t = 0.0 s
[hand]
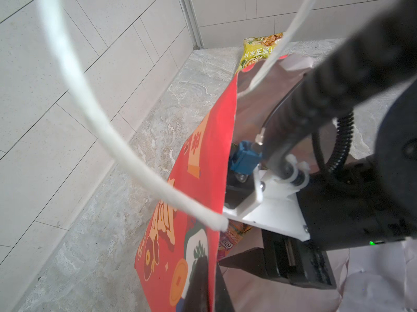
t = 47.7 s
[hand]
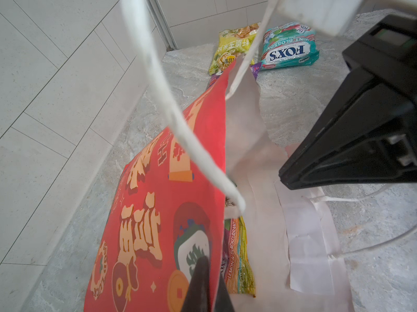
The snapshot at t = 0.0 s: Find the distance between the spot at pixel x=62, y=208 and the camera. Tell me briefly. Estimated at 17.6 inches.
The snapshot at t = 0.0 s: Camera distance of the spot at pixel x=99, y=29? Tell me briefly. About 18.5 inches from the camera.
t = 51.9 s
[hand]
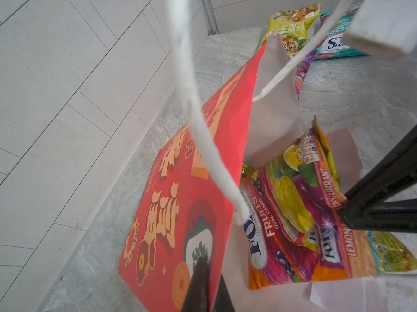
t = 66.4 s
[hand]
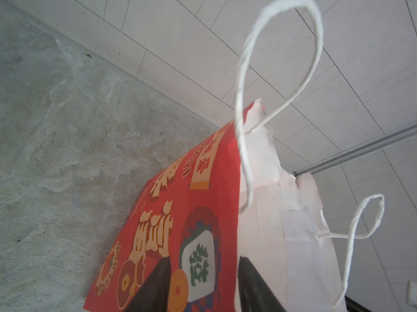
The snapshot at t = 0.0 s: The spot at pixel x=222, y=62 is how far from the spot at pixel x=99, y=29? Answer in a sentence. My estimate is 14.8 inches.
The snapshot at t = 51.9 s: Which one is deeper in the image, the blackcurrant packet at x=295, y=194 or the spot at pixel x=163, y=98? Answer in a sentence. That's the spot at pixel x=163, y=98.
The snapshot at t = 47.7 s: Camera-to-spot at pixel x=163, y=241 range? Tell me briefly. Looks like 4.5 inches.
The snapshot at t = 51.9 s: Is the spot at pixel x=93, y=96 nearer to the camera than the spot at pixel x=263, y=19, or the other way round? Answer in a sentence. The spot at pixel x=93, y=96 is nearer the lens.
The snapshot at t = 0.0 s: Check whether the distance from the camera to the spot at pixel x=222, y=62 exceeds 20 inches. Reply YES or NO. YES
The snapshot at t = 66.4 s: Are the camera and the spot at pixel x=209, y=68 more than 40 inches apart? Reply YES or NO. NO
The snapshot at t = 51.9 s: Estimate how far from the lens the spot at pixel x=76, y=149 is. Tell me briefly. Roughly 16.6 inches from the viewpoint.
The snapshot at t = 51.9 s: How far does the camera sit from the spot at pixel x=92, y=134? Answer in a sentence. That's 17.6 inches.
